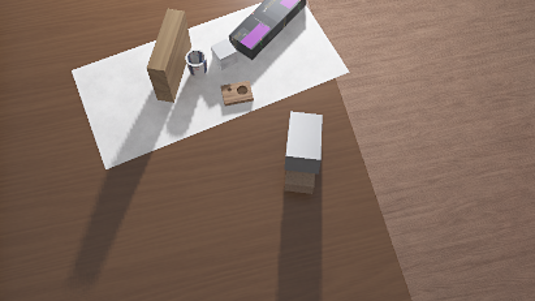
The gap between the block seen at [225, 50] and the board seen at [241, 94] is 5cm.
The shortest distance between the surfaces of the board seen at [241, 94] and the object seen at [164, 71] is 9cm.
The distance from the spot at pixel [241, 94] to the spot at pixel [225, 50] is 11cm.
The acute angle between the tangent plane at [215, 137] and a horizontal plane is 0°.
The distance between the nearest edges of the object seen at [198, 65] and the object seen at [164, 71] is 1cm.
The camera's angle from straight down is 25°.
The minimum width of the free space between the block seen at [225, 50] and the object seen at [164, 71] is 5cm.
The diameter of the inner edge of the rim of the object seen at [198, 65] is 4cm.
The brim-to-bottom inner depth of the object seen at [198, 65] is 5cm.
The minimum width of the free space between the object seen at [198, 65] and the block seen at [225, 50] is 2cm.
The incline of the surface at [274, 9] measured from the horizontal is 0°.
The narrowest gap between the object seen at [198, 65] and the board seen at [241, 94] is 5cm.
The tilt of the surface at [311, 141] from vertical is 66°.
